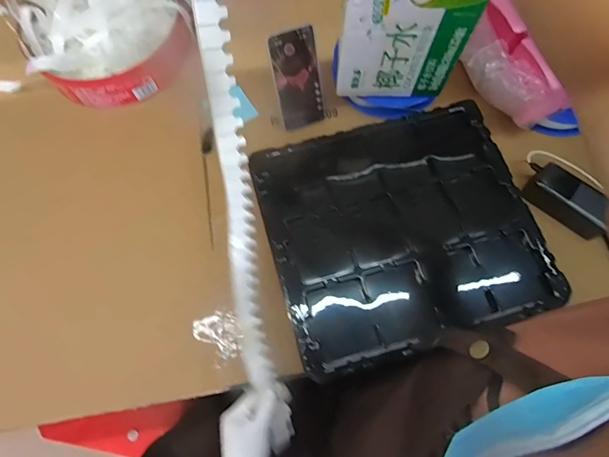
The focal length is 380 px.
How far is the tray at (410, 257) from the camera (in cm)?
57.2
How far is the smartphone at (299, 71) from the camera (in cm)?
63.5
